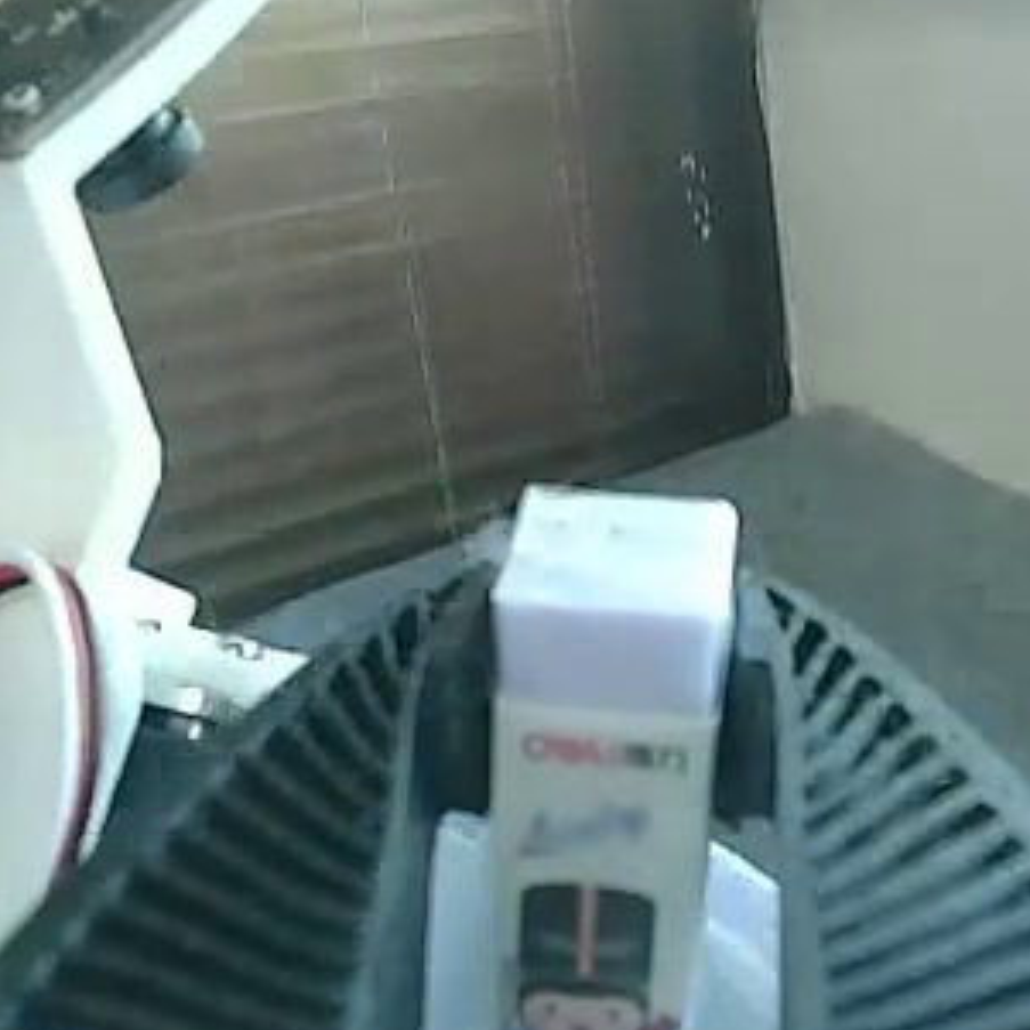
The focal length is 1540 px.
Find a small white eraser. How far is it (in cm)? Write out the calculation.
Location: (597, 641)
Endpoints: (498, 592), (733, 611)
Span in pixels = sqrt((733 - 498)**2 + (611 - 592)**2) = 236 px
Actual span ~ 1.8 cm
Depth = focal length * actual span / span in pixels = 1540 * 1.8 / 236 = 11.7 cm
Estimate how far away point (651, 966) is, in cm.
12.2
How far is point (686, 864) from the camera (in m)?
0.119
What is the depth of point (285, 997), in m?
0.083
